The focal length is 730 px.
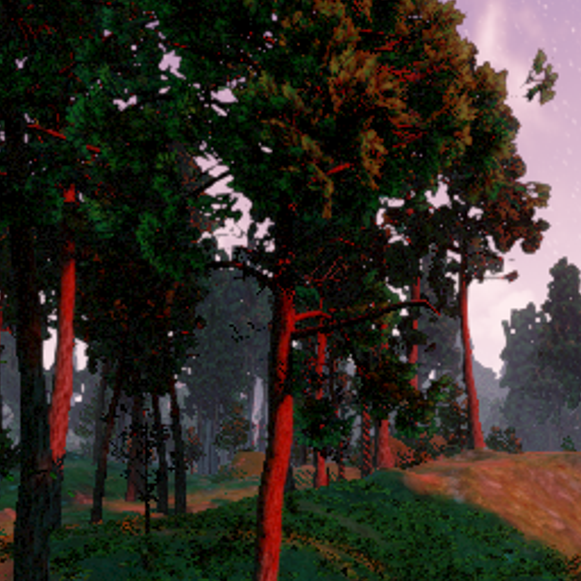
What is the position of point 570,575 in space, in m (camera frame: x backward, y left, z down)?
(-32.78, -12.62, 12.92)

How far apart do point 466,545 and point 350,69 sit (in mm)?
29417

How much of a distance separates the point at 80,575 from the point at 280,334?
1676 centimetres

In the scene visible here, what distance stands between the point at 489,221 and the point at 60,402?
110 ft

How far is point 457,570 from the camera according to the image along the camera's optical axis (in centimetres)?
3223

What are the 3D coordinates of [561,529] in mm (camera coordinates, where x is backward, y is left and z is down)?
(-37987, -14128, 12577)

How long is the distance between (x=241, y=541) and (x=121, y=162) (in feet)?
64.9

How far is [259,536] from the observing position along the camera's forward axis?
13094 mm

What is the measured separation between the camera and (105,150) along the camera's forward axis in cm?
1239

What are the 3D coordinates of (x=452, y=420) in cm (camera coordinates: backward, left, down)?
(-7219, -1602, 1307)

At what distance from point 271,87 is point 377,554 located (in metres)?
25.3

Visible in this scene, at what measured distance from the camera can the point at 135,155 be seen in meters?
12.3

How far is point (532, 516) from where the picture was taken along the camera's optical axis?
38.8m

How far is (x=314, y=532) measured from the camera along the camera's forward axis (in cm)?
2998

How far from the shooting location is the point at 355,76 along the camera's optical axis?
35.1 feet

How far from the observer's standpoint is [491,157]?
44.8ft

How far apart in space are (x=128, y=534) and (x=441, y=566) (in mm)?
14049

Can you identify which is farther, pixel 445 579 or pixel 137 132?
pixel 445 579

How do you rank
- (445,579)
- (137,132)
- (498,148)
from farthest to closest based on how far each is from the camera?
1. (445,579)
2. (498,148)
3. (137,132)

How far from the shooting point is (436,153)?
10971mm

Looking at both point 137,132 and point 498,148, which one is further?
point 498,148

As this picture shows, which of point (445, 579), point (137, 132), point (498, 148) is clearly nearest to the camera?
point (137, 132)
